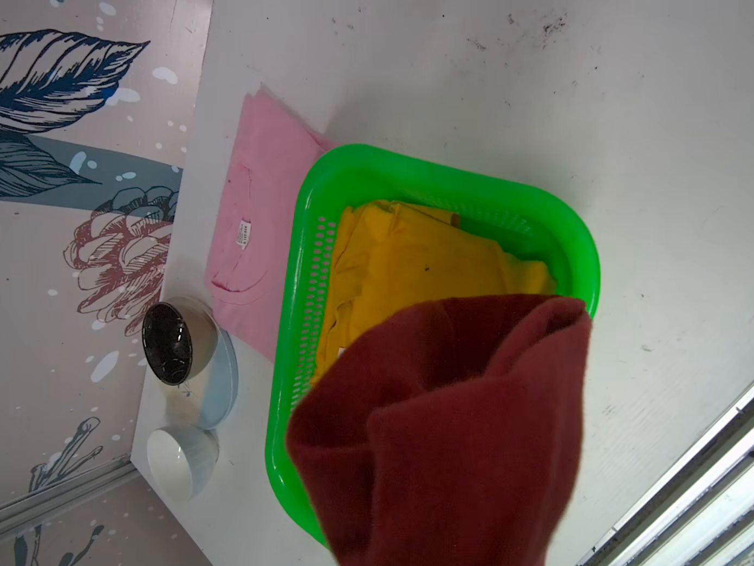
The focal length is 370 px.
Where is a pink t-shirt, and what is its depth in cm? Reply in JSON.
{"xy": [279, 147], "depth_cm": 45.6}
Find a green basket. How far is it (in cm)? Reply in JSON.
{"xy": [509, 213], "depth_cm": 26.6}
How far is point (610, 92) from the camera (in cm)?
29.4
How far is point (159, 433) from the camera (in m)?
0.610
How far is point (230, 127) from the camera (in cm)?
49.6
